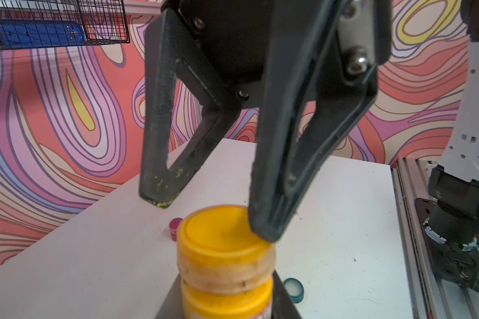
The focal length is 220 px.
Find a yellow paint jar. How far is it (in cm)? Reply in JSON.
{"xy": [226, 260], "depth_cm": 6.3}
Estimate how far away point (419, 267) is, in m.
0.372
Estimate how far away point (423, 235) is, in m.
0.418
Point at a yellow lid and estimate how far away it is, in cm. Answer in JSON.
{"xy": [217, 240], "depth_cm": 6.9}
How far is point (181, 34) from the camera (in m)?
0.105
